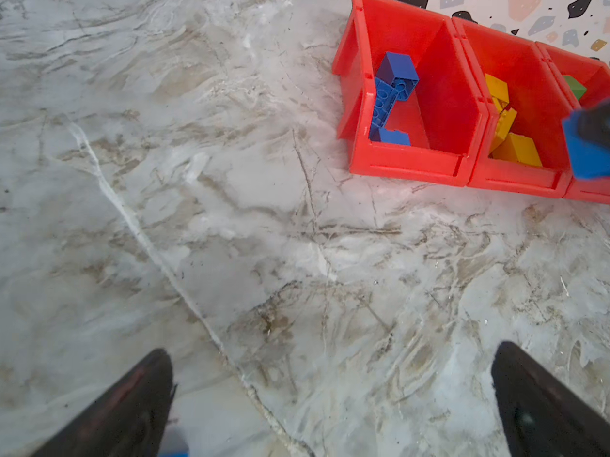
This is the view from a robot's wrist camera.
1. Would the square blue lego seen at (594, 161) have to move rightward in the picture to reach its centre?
No
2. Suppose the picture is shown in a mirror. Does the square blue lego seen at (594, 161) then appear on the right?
No
